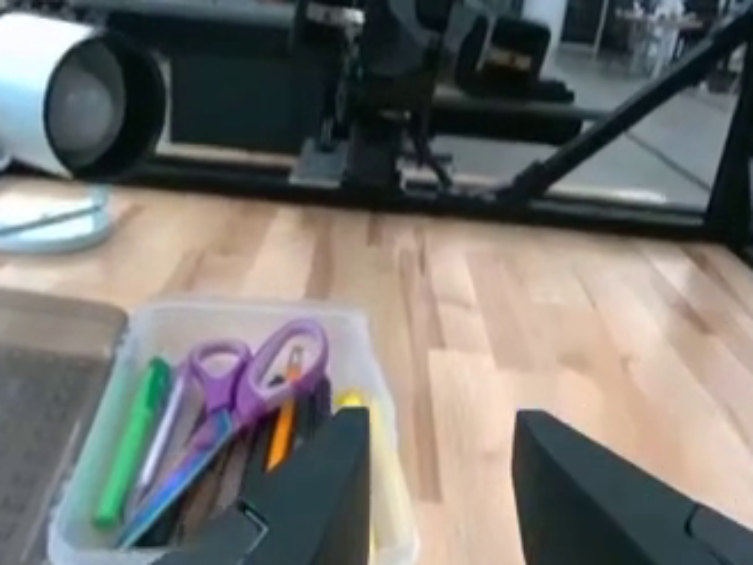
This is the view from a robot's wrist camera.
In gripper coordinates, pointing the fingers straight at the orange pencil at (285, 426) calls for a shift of 5.5 centimetres left and 12.0 centimetres down.
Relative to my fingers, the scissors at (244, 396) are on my left.
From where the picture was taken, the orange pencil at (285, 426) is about 36.0 centimetres away.
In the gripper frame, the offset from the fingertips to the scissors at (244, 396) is 7.7 centimetres left, 11.3 centimetres down and 23.9 centimetres forward.
